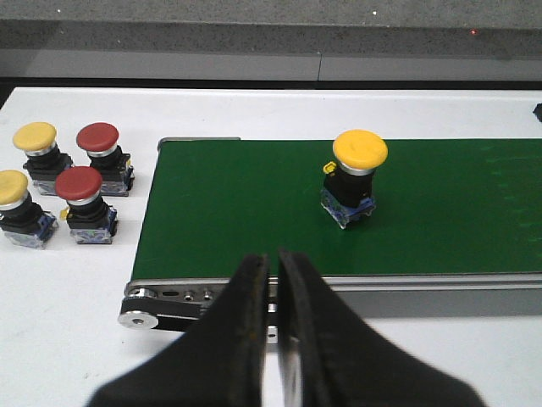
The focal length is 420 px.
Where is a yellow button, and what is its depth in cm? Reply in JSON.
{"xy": [360, 148], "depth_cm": 30.4}
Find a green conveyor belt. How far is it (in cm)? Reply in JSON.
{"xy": [458, 211], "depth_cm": 35.5}
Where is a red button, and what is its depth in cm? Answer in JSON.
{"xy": [78, 182], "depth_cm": 35.6}
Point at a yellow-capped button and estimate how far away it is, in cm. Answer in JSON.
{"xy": [13, 181], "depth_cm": 35.5}
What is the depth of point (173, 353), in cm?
6.6
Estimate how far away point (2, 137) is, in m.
0.498
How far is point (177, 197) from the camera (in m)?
0.358
